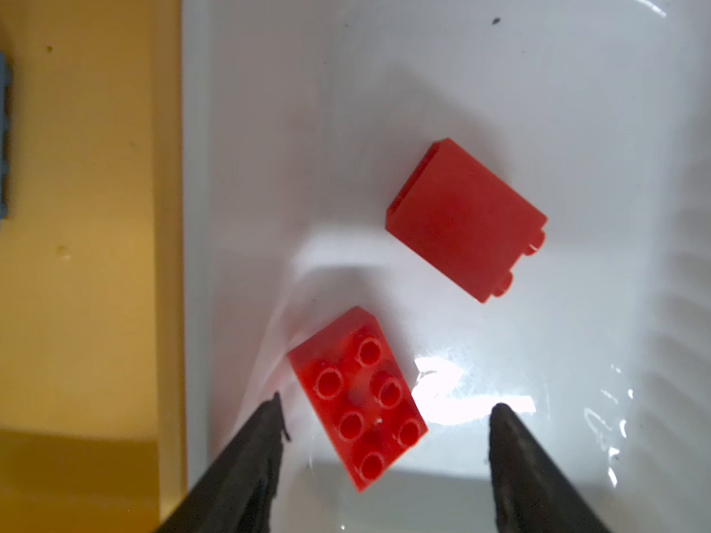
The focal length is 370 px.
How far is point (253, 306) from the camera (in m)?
0.108
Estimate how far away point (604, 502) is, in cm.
15.6
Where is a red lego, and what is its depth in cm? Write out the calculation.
Position in the image: (456, 214)
Endpoints: (409, 177), (517, 260)
Size in the image = √((517 − 409)² + (260 − 177)²) = 136 px
Physical size ≈ 4.1 cm
Distance from the camera = focal length × physical size ÷ size in the image = 370 × 4.1 ÷ 136 = 11.2 cm
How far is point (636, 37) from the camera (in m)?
0.130
